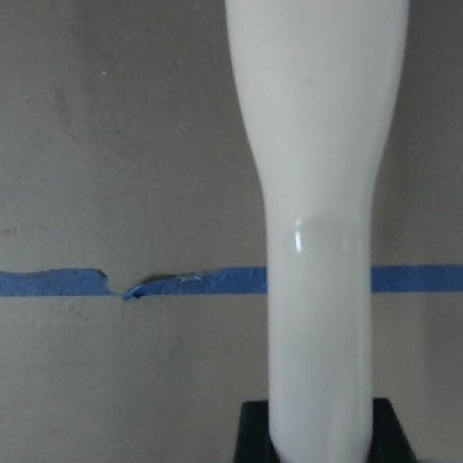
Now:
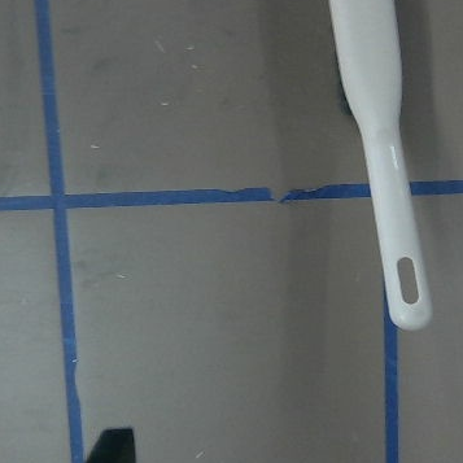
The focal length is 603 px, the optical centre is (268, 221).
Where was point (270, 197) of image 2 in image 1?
[103, 288]
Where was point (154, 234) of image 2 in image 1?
out of view
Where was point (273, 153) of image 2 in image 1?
[106, 200]
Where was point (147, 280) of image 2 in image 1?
out of view
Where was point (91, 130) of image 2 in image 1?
out of view
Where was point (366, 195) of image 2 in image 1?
hidden
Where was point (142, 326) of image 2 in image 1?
out of view
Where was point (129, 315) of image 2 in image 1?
out of view
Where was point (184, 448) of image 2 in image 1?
out of view
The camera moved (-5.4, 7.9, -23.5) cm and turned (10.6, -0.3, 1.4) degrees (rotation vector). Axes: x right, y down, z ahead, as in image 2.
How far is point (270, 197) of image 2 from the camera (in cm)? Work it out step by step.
Same point in image 1: (103, 288)
Lens distortion: small
Corrected for the turn = (103, 288) rotated by (-10.6, 0.3, -1.4) degrees = (103, 409)
Shift in y = 409 - 197 = 212 px
Pixels from centre = 409 - 221 = 188 px
Depth = (focal length * move down - pixels from centre * move ahead) / shift = (603 * 7.9 - 188 * (-23.5)) / 212 = (4763.7 - (-4418)) / 212 = 9181.7 / 212 = 43.3 cm
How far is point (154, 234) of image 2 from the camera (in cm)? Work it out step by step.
Same point in image 1: out of view, so can't triangulate
Depth: about 43.5 cm
